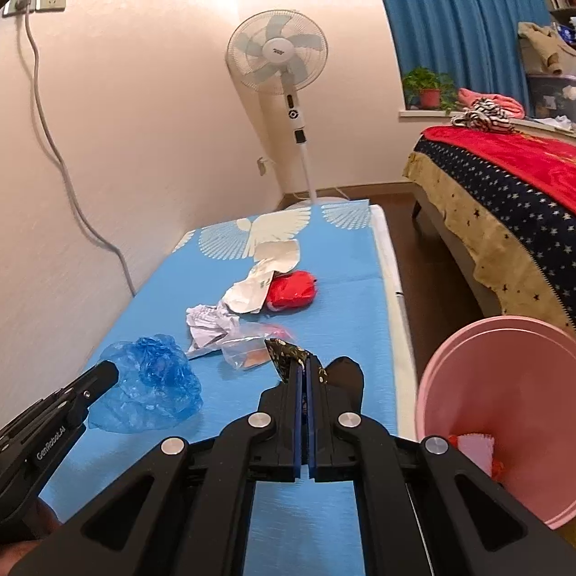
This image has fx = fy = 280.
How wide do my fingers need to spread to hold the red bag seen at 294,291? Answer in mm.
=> 65 millimetres
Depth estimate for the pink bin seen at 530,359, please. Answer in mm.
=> 264 millimetres
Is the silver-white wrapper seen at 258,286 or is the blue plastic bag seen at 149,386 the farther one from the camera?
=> the silver-white wrapper
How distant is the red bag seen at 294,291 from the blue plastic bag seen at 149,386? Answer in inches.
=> 8.4 inches
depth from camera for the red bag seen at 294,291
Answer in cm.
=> 35.6 centimetres
